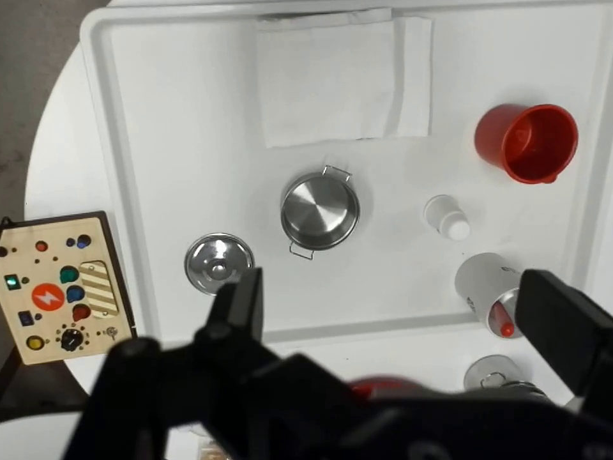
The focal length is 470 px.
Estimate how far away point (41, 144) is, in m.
0.57
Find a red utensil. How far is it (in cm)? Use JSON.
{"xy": [502, 320], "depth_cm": 55.9}
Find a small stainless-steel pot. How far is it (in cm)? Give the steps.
Position in the image: (320, 210)
Opposite edges: (282, 226), (356, 196)
Apparent span = √((356 − 282)² + (226 − 196)²) = 80 px
Real span ≈ 10.3 cm
Distance from the camera = focal length × real span / apparent span = 470 × 10.3 / 80 = 60.5 cm
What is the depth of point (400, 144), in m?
0.60
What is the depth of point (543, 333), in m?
0.14
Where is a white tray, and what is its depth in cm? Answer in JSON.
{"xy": [178, 128], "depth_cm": 56.8}
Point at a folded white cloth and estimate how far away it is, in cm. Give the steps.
Position in the image: (331, 80)
Opposite edges: (258, 84), (430, 70)
Apparent span = √((430 − 258)² + (84 − 70)²) = 173 px
Real span ≈ 20.4 cm
Distance from the camera = focal length × real span / apparent span = 470 × 20.4 / 173 = 55.4 cm
